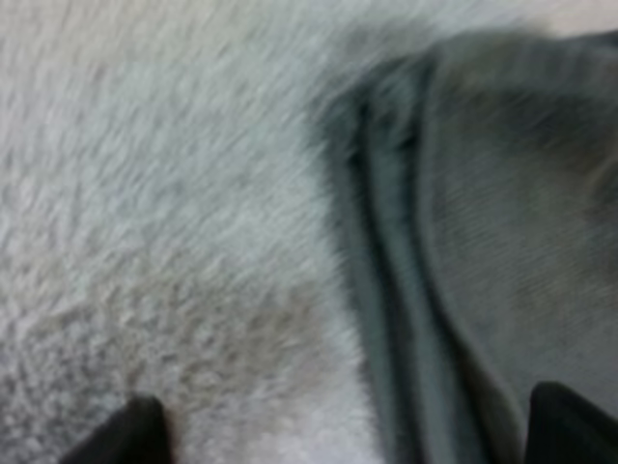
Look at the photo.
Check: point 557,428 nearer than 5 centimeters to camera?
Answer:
No.
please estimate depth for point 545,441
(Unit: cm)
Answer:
About 8.8 centimeters.
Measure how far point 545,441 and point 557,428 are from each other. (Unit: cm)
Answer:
About 0.5 centimeters.
